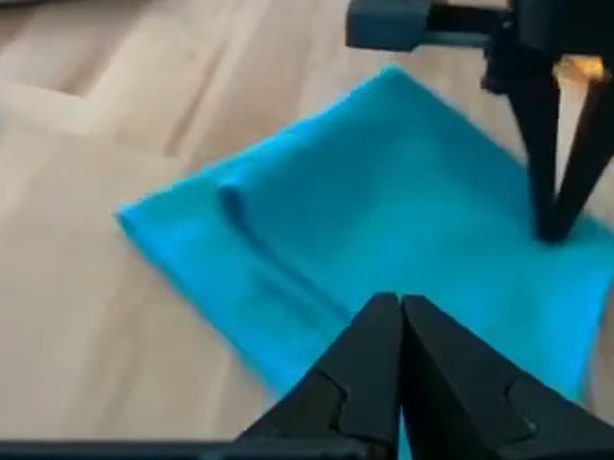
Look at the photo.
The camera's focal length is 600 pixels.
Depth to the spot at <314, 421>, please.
6.2 cm
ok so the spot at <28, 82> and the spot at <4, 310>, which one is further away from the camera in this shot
the spot at <28, 82>
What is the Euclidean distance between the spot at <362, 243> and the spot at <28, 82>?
16.0 cm
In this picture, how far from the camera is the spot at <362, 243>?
23.6 cm
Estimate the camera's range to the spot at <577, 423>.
6.0 cm
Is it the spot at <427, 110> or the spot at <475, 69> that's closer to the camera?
the spot at <427, 110>
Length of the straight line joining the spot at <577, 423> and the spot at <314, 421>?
2.7 cm
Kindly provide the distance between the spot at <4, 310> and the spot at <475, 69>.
27.4 cm
